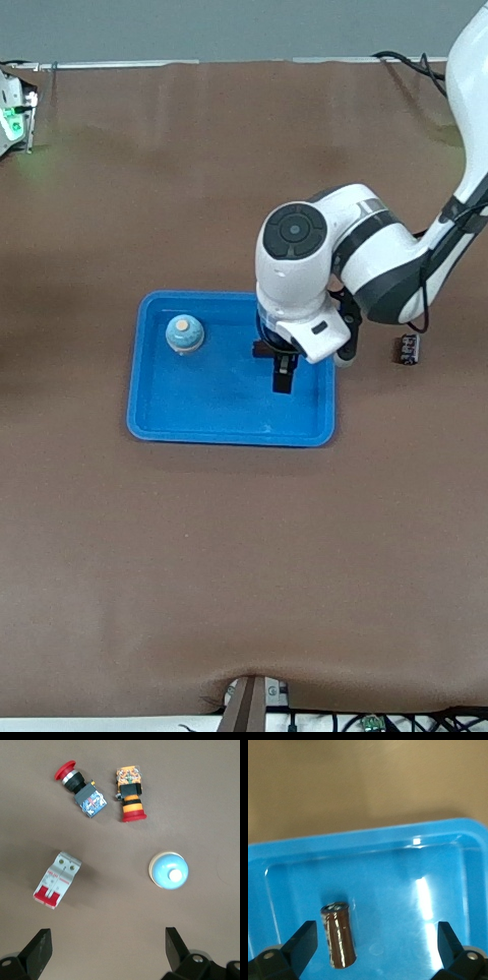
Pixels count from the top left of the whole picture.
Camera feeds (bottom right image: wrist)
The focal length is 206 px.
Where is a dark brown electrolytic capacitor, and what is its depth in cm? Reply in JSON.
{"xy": [338, 935], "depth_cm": 20.3}
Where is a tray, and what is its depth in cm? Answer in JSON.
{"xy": [378, 858], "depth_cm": 22.2}
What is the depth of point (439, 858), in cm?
22.4
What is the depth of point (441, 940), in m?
0.140
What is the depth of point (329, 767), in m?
0.209
